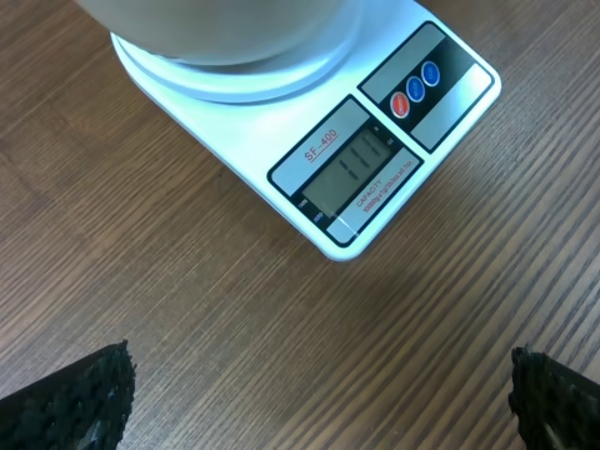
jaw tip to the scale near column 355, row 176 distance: 5in
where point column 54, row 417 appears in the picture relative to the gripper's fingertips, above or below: below
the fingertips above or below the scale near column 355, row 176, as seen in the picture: below
